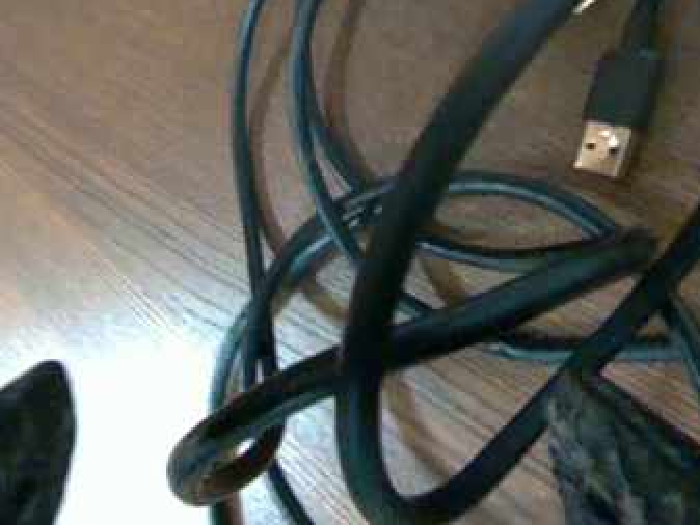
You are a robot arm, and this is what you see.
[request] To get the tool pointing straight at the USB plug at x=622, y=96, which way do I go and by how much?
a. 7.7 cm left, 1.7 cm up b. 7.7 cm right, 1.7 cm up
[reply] b. 7.7 cm right, 1.7 cm up
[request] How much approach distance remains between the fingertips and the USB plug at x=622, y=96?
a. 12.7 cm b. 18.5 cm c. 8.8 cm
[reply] c. 8.8 cm
